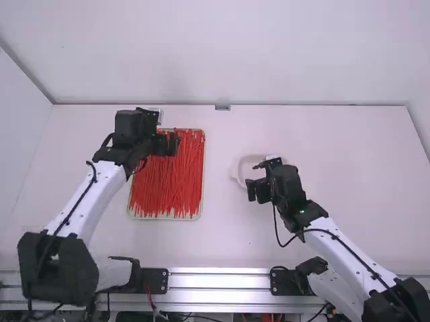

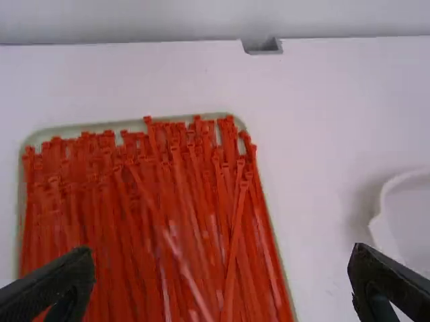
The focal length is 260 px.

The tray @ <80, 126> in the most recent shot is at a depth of 305 mm.
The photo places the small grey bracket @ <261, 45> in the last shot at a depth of 441 mm.
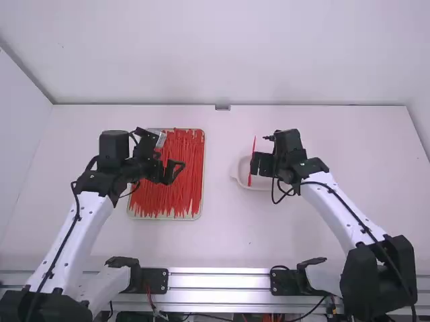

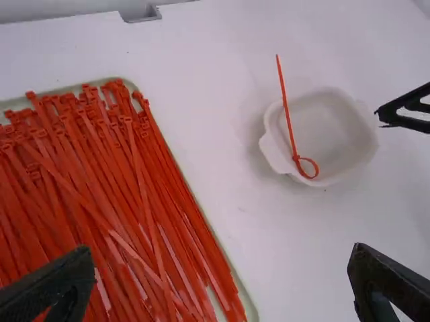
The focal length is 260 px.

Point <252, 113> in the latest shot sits 421 mm from the camera.
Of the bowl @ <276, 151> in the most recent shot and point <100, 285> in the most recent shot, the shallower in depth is point <100, 285> in the most recent shot.
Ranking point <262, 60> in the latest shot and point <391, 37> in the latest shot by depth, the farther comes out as point <391, 37> in the latest shot.
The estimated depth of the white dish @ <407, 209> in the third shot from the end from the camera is 360 mm.
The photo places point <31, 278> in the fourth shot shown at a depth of 69 mm.
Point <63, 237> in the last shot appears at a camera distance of 264 mm.
